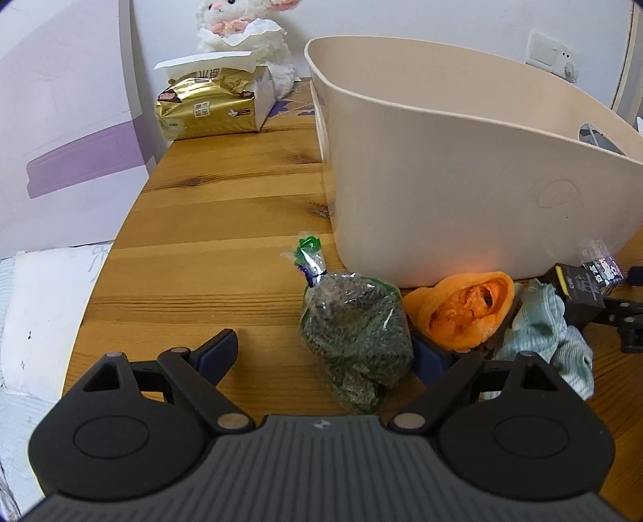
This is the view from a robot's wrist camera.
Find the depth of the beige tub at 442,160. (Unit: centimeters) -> The depth is 9.6 centimeters.
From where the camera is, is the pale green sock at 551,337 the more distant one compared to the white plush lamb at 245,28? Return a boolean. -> false
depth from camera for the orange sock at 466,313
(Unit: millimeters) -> Roughly 145 millimeters from the viewpoint.
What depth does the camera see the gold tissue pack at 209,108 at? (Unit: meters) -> It's about 0.299 meters away.
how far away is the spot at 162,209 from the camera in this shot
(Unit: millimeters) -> 243 millimeters from the camera.
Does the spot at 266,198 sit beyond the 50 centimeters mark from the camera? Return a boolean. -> false
